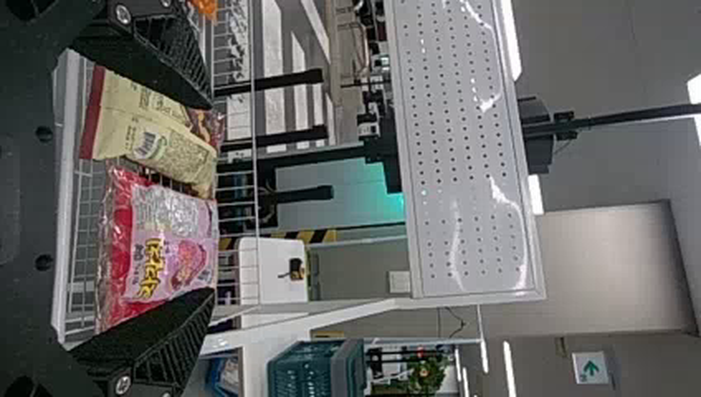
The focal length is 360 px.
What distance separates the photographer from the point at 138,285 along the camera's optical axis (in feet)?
1.255

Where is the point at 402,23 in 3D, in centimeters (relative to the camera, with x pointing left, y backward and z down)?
(-8.0, -61.1, -29.6)

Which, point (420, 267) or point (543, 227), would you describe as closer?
point (420, 267)

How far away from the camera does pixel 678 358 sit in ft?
6.392

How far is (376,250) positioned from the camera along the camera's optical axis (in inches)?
86.45

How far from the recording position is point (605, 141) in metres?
2.472

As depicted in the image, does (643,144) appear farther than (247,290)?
Yes

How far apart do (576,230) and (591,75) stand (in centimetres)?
137.8

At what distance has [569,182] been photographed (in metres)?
2.941

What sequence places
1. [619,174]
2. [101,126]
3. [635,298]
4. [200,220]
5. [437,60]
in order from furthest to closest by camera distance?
[619,174]
[635,298]
[437,60]
[200,220]
[101,126]

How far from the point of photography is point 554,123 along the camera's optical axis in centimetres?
138.8

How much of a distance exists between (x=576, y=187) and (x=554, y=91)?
94.0cm

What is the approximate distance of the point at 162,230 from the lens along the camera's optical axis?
415mm

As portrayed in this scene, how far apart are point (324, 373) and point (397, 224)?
132.0cm

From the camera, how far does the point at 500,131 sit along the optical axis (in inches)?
22.12

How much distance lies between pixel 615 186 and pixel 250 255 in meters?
2.477

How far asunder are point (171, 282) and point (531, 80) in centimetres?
401.2

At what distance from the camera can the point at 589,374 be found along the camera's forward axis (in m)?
2.681

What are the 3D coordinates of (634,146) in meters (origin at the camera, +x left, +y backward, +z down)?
(-1.702, -2.176, -0.310)

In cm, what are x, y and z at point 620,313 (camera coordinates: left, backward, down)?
(-141.8, -190.4, 62.4)

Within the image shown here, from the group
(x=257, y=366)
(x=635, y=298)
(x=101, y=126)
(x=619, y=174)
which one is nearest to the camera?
(x=101, y=126)

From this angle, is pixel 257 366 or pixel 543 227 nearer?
pixel 257 366

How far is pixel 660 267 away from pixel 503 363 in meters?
1.523
